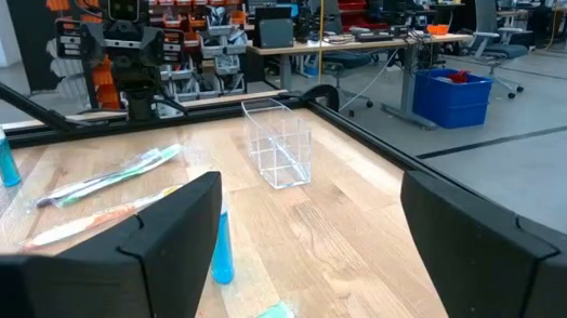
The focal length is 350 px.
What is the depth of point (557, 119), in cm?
305.6
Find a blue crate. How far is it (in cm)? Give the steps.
Position in the image: (450, 103)
Endpoints: (415, 93), (487, 105)
Apparent size = √((487 - 415)² + (105 - 93)²) = 73 px
Physical size ≈ 59.6 cm
Depth = focal length · physical size / apparent size = 350 · 59.6 / 73 = 285.8 cm
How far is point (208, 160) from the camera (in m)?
0.573
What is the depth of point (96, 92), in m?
2.547
